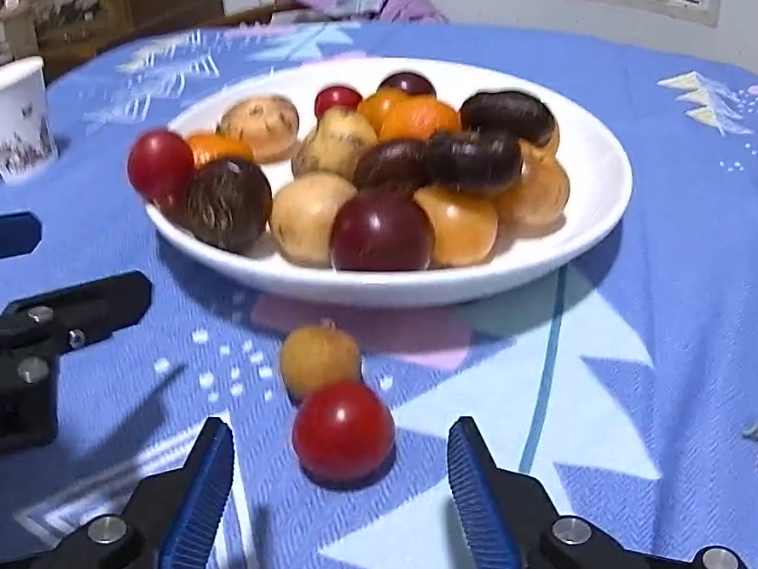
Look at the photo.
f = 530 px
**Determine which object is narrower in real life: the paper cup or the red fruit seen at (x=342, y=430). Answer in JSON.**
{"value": "red fruit"}

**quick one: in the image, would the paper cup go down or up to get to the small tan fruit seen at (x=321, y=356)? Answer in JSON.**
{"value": "down"}

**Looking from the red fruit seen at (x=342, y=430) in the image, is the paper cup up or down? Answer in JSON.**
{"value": "up"}

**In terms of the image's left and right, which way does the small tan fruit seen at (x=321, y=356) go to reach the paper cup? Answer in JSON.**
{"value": "left"}

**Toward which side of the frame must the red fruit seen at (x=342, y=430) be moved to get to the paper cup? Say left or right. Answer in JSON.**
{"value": "left"}

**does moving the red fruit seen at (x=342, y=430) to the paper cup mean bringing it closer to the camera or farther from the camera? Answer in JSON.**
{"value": "farther"}

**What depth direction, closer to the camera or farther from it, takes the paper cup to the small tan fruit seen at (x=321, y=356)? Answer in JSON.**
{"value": "closer"}

